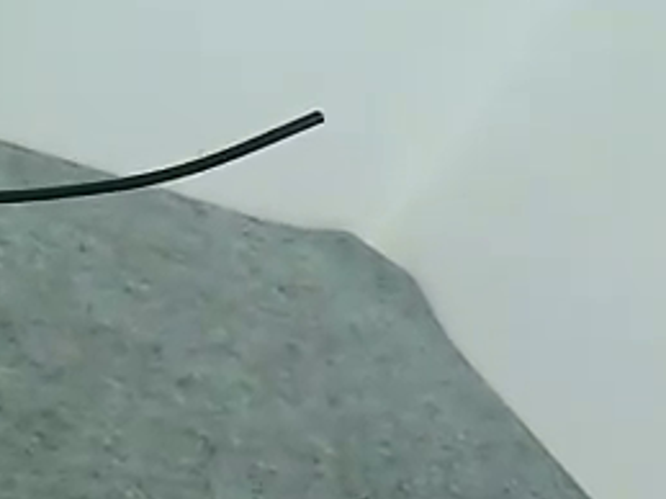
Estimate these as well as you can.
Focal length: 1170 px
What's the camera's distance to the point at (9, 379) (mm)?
282 mm
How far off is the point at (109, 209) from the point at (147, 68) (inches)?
3.3 in
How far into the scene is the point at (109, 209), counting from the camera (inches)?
13.8 in
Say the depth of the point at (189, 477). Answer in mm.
305 mm
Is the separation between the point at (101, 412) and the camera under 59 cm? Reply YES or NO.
YES
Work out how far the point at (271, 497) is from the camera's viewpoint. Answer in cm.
32.4 cm
